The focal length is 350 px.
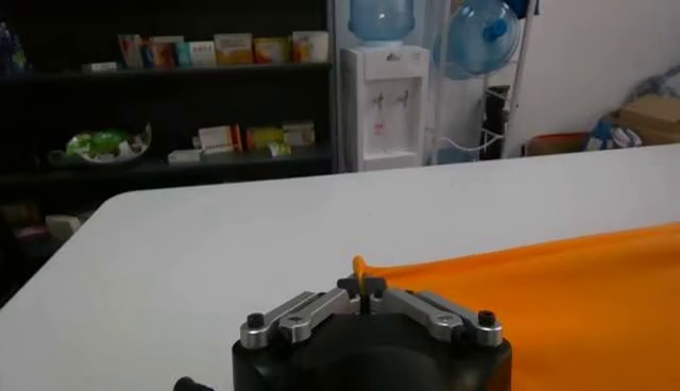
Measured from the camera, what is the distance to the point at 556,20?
5.767ft

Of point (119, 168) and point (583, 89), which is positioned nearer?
point (119, 168)

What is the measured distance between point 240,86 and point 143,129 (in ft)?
1.60

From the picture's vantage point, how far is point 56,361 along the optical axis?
244mm

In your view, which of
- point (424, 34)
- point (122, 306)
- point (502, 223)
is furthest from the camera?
point (424, 34)

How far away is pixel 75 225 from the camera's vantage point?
154.6 cm

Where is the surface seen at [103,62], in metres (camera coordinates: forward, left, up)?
(1.470, 1.021, 0.581)

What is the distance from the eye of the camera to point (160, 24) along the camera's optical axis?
144.3cm

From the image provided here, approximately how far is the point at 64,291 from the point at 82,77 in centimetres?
132.7

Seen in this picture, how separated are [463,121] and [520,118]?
1.219 ft

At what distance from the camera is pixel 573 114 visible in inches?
79.46

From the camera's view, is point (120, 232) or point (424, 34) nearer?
point (120, 232)

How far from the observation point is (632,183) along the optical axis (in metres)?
0.46

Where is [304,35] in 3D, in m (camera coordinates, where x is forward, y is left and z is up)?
(1.395, 0.156, 0.654)

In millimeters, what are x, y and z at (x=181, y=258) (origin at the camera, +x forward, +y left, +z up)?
(346, 161, -59)

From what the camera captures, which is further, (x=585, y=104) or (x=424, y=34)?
(x=585, y=104)

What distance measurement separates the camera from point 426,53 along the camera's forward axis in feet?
4.41

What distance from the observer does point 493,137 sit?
69.65 inches

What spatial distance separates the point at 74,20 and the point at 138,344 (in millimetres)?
1678

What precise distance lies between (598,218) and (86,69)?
5.620 feet

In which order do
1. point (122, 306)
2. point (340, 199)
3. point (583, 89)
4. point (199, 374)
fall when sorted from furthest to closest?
point (583, 89) → point (340, 199) → point (122, 306) → point (199, 374)

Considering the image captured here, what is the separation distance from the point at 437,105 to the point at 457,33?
31.7 centimetres

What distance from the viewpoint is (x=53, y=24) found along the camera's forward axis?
1.38 meters
